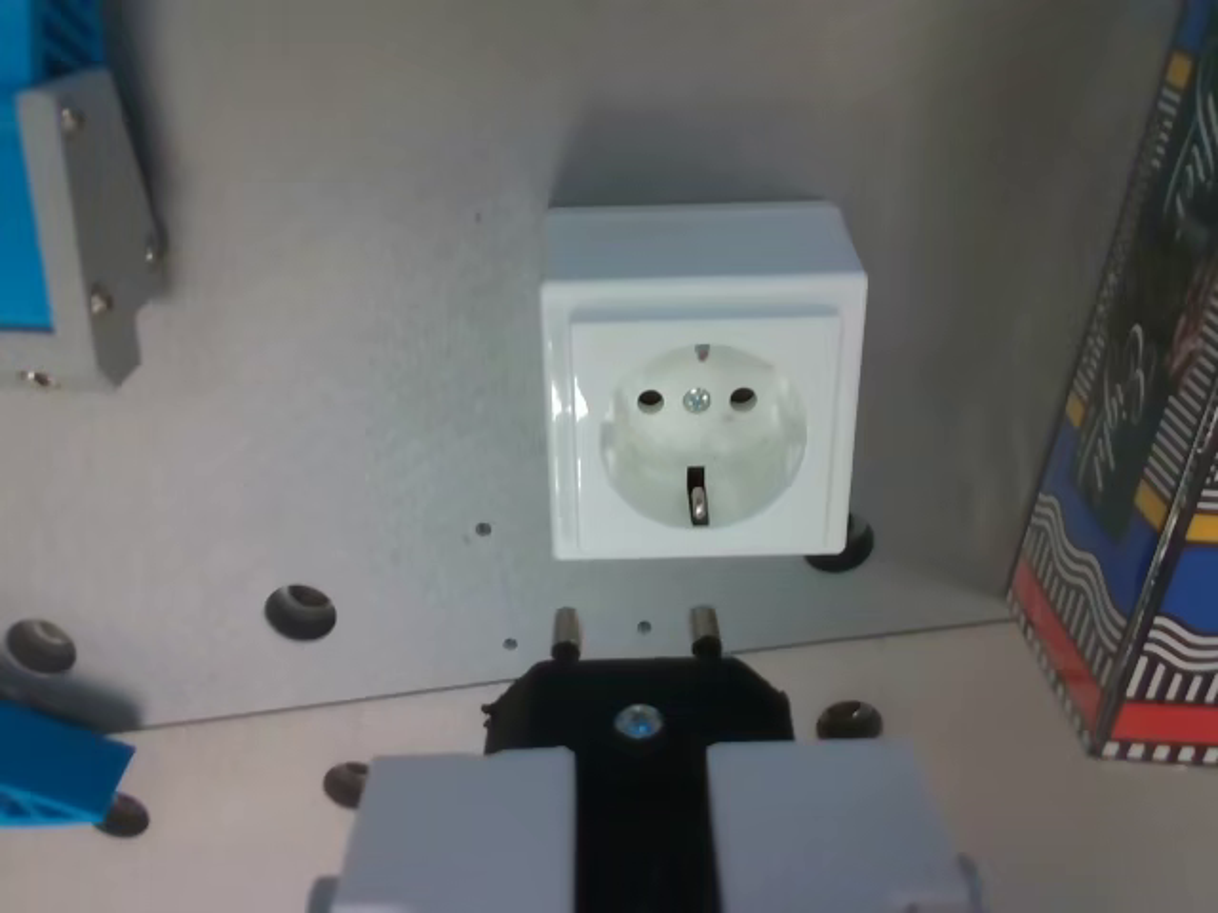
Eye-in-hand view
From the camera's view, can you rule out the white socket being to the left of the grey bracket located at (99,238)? yes
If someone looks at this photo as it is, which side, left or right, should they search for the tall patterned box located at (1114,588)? right
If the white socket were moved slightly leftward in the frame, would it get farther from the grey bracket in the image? no
